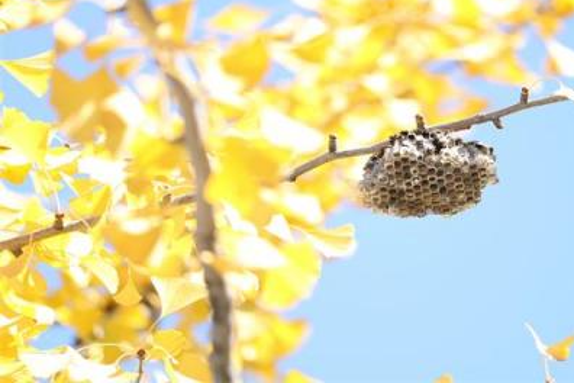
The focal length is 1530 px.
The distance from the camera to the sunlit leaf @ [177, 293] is 1.42 metres.
